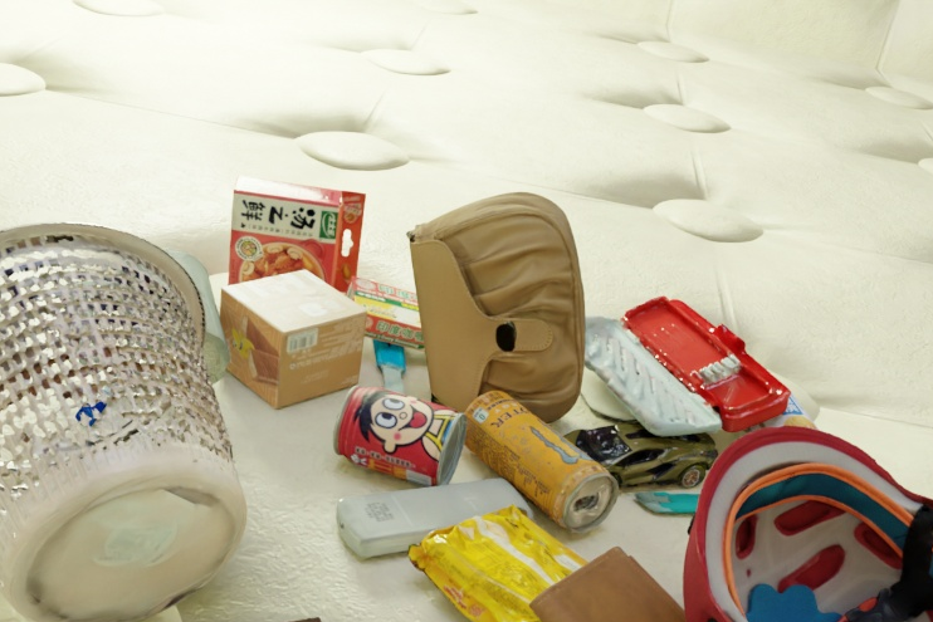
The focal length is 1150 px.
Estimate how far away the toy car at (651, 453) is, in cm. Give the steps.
Edge pixels: (577, 447), (712, 438)
True size ≈ 11.8 cm
Size in the image = √((712 - 577)² + (447 - 438)²) = 135 px
Distance = focal length × true size / size in the image = 1150 × 11.8 / 135 = 100.5 cm
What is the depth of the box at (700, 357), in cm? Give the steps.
Edge pixels: (586, 321), (790, 412)
True size ≈ 20.9 cm
Size in the image = √((790 - 586)² + (412 - 321)²) = 223 px
Distance = focal length × true size / size in the image = 1150 × 20.9 / 223 = 107.8 cm
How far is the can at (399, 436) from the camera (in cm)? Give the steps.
Edge pixels: (340, 417), (460, 454)
True size ≈ 10.2 cm
Size in the image = √((460 - 340)² + (454 - 417)²) = 126 px
Distance = focal length × true size / size in the image = 1150 × 10.2 / 126 = 93.1 cm
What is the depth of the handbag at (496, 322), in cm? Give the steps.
Edge pixels: (543, 196), (543, 421)
True size ≈ 19.7 cm
Size in the image = 421 - 196 = 225 px
Distance = focal length × true size / size in the image = 1150 × 19.7 / 225 = 100.7 cm
